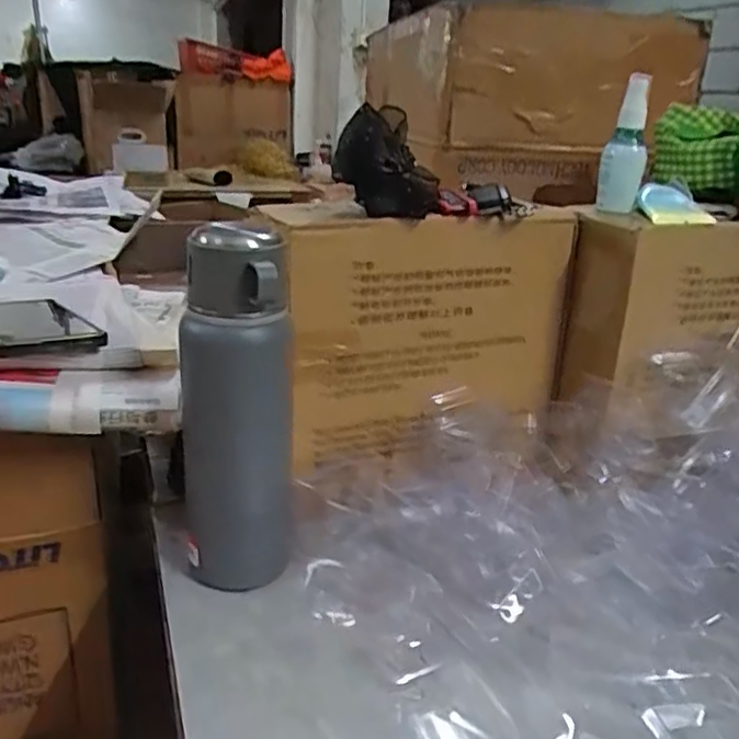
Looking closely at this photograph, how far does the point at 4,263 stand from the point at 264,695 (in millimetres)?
710

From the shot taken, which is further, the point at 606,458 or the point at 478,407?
the point at 478,407

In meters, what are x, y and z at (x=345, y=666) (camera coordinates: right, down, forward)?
(-0.016, 0.203, 0.483)

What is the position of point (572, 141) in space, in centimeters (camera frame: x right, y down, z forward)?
(24.3, -27.2, 84.4)

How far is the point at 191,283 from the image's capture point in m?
0.500

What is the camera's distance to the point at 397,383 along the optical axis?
0.643 m

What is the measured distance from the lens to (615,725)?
0.443 metres

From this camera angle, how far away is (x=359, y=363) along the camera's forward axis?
2.039 ft

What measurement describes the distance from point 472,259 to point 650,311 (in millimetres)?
171

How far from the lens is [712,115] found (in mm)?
724

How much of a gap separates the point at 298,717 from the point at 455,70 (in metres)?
0.685

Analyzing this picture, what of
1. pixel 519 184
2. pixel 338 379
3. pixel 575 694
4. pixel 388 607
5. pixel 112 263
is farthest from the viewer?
pixel 112 263

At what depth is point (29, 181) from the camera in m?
1.590

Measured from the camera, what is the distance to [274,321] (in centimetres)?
49.8

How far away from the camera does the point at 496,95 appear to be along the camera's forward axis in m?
0.834

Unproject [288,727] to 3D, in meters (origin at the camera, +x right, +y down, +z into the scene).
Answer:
(-0.050, 0.224, 0.441)

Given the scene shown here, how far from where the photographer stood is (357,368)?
0.622 meters

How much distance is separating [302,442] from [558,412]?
0.231 m

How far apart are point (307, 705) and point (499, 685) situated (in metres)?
0.129

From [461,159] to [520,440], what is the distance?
13.83 inches

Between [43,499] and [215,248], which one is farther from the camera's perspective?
[43,499]

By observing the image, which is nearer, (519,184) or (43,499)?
(43,499)

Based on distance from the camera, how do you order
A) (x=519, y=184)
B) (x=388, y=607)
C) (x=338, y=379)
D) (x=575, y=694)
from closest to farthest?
(x=575, y=694) → (x=388, y=607) → (x=338, y=379) → (x=519, y=184)
